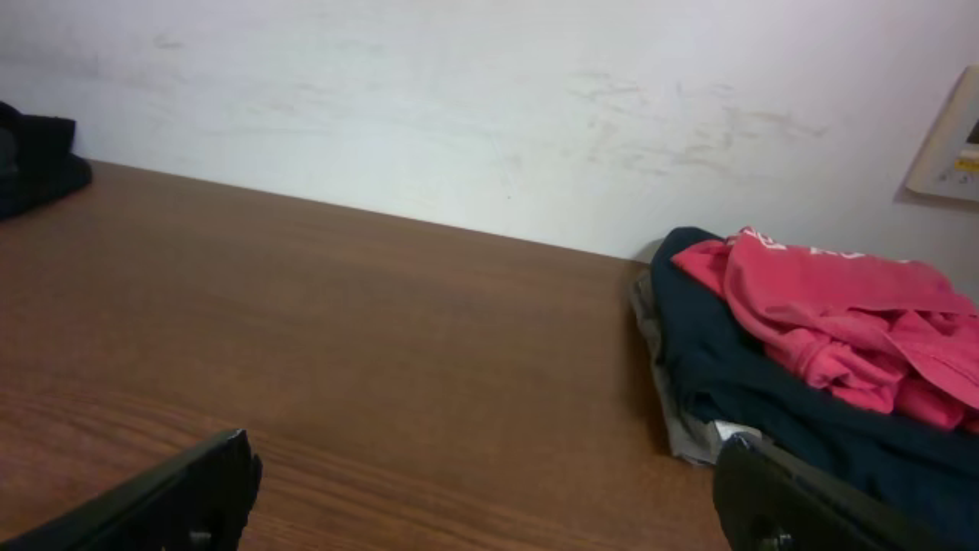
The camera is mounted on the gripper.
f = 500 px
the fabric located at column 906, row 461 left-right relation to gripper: right
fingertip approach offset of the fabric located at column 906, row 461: 14.8cm
